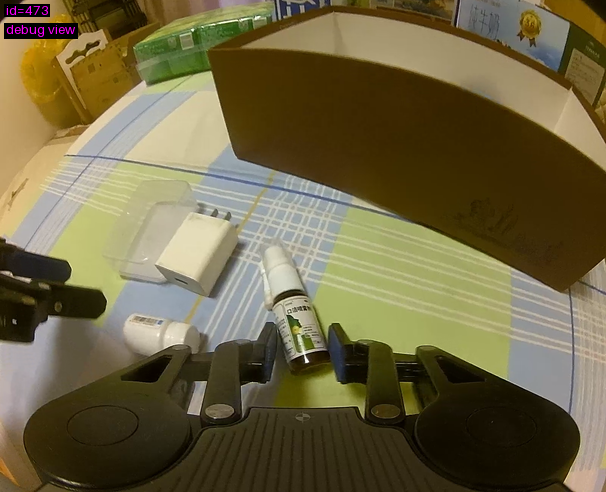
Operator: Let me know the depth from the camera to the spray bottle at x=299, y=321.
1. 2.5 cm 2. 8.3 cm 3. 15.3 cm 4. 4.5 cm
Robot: 3.
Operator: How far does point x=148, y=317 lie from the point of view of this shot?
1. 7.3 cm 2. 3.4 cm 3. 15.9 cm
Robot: 3.
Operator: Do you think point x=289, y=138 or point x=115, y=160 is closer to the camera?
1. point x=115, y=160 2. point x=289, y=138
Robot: 2.
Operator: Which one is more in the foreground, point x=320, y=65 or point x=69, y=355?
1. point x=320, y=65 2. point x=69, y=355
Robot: 1.
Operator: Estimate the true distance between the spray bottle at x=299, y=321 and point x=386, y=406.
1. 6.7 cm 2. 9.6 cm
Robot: 2.
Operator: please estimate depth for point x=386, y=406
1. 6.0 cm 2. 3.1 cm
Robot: 1.
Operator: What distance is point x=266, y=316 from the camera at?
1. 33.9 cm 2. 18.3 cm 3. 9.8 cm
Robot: 2.
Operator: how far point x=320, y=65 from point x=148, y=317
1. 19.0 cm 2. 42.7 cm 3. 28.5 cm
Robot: 1.
